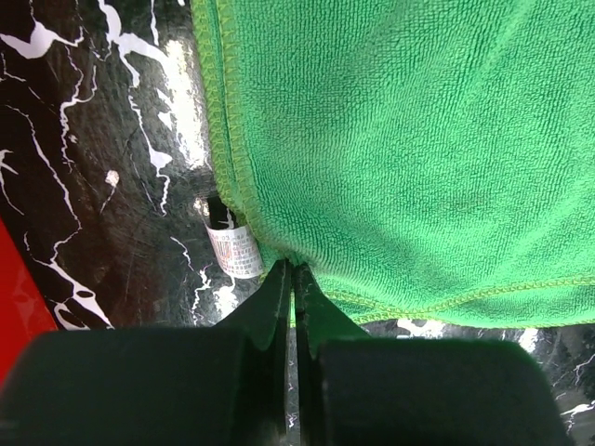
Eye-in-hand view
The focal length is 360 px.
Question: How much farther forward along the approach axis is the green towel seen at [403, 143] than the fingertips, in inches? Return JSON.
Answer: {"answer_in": 1.0}

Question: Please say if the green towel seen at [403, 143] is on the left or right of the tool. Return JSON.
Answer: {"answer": "right"}

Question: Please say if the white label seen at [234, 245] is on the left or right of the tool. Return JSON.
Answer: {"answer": "left"}

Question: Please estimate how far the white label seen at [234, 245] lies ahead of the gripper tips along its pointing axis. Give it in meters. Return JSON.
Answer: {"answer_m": 0.006}

